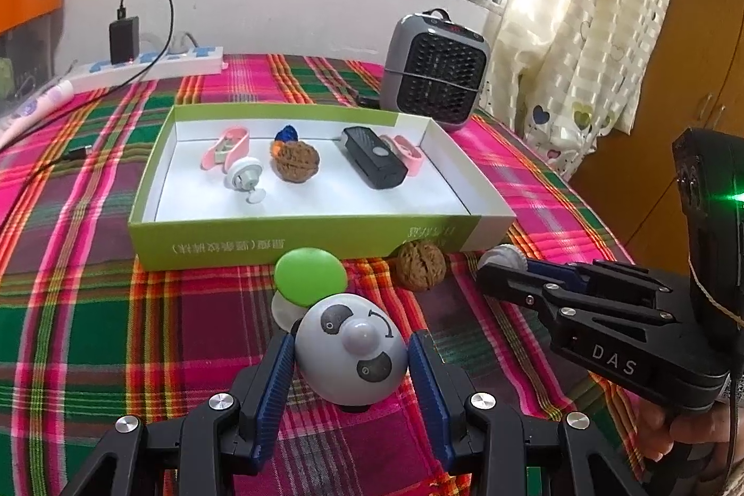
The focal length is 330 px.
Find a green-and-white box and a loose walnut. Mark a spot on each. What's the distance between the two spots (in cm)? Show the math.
Green-and-white box: at (298, 238), depth ≈ 16.9 cm
Loose walnut: at (421, 263), depth ≈ 18.1 cm
Difference across the image ≈ 6.8 cm
Depth difference = 18.1 − 16.9 = 1.2 cm
Total distance = √(difference across the image² + depth difference²) = √(6.8² + 1.2²) = 6.9 cm
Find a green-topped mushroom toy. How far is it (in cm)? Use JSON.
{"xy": [309, 277], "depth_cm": 14.5}
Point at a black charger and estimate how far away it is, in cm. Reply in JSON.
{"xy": [125, 39], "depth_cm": 29.4}
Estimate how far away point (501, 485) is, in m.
0.048
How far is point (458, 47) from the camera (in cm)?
28.6
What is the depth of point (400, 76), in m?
0.309
